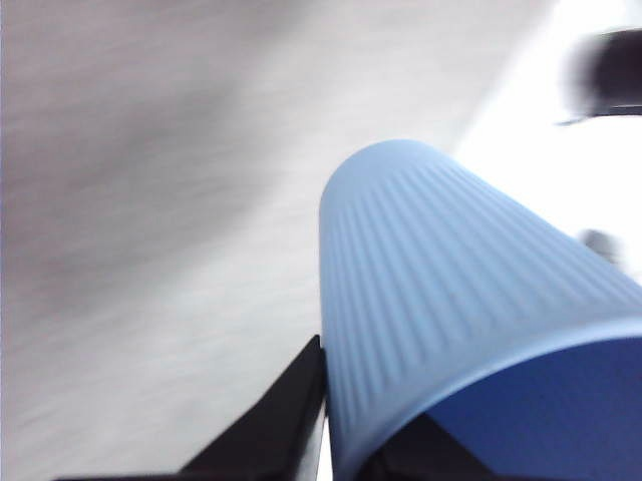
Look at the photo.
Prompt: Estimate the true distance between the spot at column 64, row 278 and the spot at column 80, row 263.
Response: 0.3 in

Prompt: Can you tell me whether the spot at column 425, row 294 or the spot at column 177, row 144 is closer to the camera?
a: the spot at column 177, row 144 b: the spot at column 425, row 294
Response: b

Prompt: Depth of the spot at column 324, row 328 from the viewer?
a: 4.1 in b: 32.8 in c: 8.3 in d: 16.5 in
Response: a

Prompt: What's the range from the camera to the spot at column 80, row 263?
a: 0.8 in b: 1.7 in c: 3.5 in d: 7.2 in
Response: d

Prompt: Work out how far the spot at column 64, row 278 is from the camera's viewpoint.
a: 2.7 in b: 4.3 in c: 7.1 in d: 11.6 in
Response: c

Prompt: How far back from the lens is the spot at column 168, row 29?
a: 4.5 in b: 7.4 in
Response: b

